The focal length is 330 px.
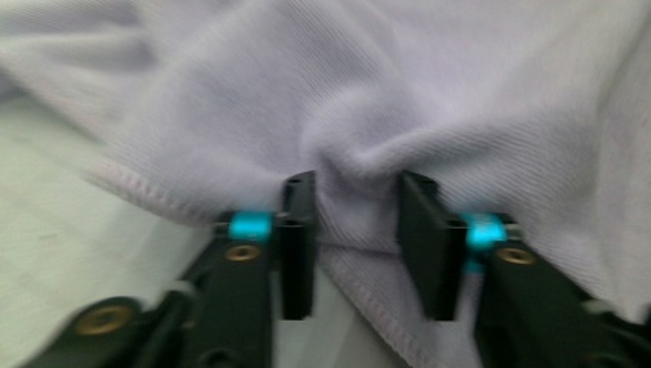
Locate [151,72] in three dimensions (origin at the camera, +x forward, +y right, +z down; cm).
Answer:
(15.1, -8.0, -5.1)

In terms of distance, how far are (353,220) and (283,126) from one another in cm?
4.5

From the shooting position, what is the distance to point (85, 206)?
0.124 meters

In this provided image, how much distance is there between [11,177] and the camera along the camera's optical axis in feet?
0.424

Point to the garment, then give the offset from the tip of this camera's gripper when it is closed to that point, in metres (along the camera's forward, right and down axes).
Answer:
[356, 154], offset (0.002, 0.001, -0.018)

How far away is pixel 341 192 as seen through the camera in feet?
0.377

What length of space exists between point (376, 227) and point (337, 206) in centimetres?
1.5

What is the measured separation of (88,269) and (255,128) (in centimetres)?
7.6

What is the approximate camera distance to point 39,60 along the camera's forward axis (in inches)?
5.14

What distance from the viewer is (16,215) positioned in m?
0.122

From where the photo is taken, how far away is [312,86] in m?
0.134

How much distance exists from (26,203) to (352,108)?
0.419ft

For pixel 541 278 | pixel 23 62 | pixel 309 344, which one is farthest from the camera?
pixel 23 62

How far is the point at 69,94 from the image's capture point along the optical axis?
0.424 ft

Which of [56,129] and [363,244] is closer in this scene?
[363,244]

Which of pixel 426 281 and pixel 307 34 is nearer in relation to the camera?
pixel 426 281

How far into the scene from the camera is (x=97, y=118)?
4.99 inches

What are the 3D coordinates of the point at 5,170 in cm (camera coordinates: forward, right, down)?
(13.0, -12.6, -0.5)
